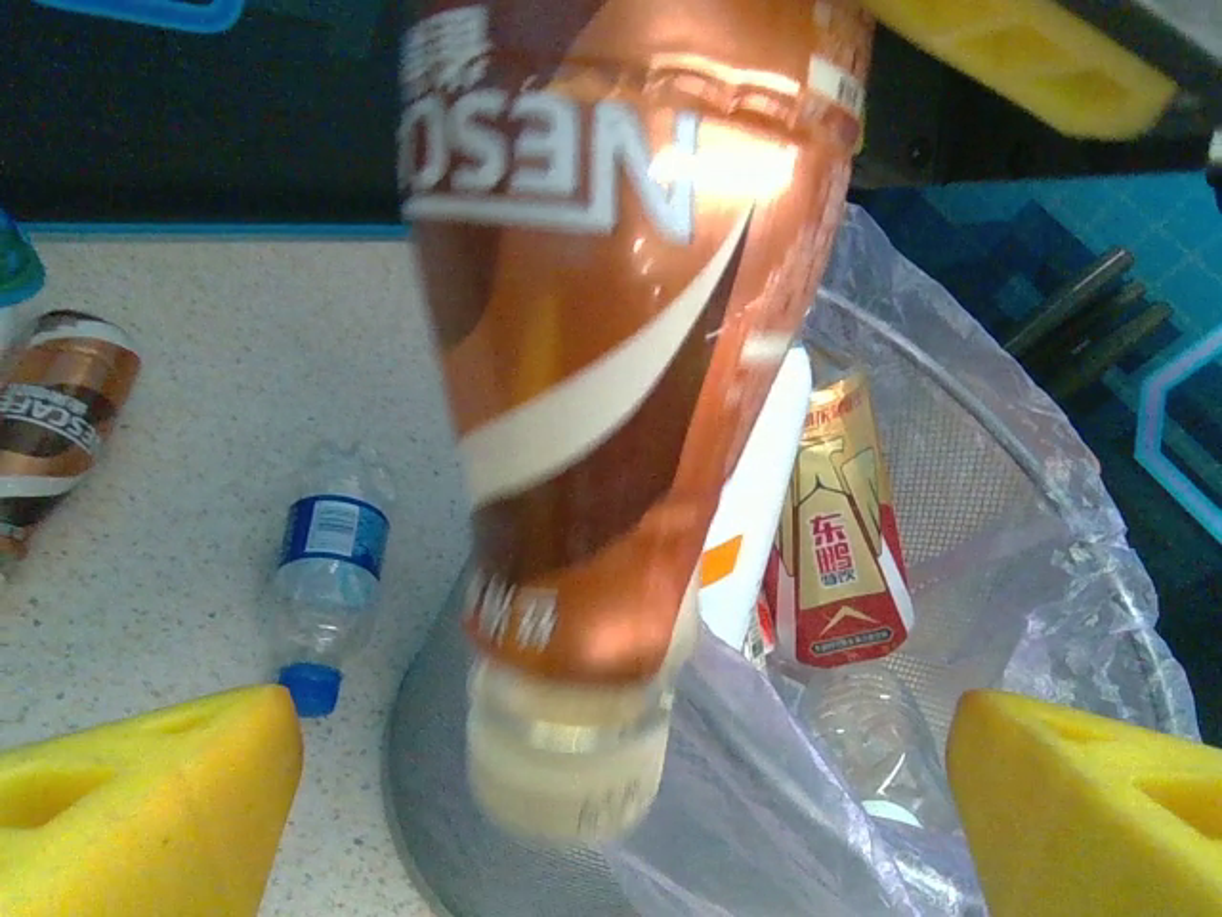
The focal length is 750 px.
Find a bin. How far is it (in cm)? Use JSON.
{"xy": [1079, 545], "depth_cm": 31.5}
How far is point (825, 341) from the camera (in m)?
0.358
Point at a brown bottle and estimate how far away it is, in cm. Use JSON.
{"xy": [52, 394], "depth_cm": 37.4}
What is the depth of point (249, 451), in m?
0.475
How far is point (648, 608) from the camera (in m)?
0.093
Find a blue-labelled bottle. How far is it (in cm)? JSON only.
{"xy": [327, 595], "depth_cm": 39.0}
